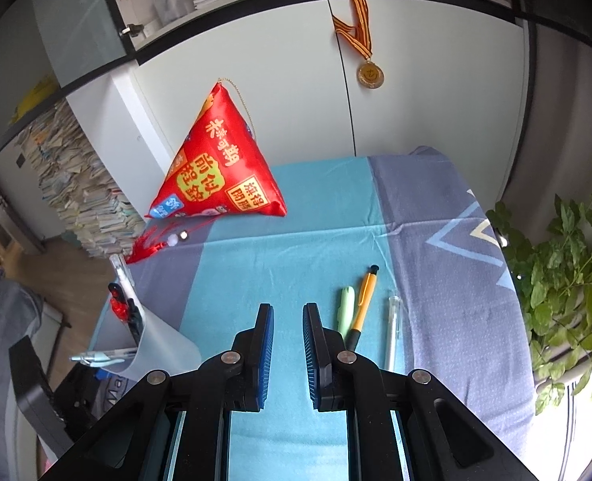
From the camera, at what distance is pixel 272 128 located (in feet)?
1.908

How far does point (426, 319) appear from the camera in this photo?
0.210m

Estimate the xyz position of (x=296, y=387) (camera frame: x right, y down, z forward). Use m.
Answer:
(0.002, 0.136, 0.197)

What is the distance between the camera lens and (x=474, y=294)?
0.210 metres

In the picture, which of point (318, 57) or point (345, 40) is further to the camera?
point (318, 57)

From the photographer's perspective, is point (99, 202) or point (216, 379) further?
point (99, 202)

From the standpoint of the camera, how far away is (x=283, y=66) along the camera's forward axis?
453mm

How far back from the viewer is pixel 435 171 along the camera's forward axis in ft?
1.139

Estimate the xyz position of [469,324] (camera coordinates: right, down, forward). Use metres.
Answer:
(0.177, 0.083, 0.191)

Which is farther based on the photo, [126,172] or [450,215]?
[126,172]

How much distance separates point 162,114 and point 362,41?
1.795ft

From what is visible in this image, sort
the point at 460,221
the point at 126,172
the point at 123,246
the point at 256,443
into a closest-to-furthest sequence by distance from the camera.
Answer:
the point at 256,443 → the point at 460,221 → the point at 126,172 → the point at 123,246

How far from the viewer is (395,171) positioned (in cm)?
36.4

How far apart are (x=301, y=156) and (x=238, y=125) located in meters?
0.361

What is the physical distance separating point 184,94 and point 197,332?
57.6 centimetres

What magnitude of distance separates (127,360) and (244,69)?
0.590 meters

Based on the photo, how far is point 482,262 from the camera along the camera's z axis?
228 mm

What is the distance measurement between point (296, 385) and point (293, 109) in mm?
567

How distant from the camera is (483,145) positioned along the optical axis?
514mm

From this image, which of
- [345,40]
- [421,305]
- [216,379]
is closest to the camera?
[216,379]

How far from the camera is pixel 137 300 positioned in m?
0.159

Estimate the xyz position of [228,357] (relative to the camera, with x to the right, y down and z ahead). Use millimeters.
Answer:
(-23, 41, 76)

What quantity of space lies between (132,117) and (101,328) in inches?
21.04
